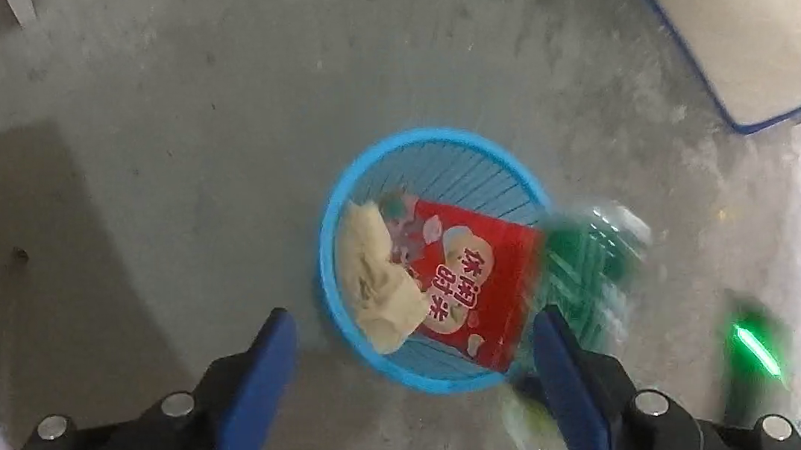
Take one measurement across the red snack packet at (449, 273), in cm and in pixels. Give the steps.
Physical size ~ 14.2 cm
Opposite edges: (432, 338), (467, 209)
Size in pixels = sqrt((467 - 432)**2 + (338 - 209)**2) = 134 px
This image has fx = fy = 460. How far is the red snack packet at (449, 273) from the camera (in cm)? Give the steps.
Distance from the camera = focal length * physical size / size in pixels = 460 * 14.2 / 134 = 48.7 cm
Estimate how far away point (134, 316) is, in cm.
48.8
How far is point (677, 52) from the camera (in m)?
1.044
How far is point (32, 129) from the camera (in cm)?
47.8
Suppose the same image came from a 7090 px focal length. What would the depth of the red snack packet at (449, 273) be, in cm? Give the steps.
Distance from the camera = focal length * physical size / size in pixels = 7090 * 14.2 / 134 = 751.3 cm
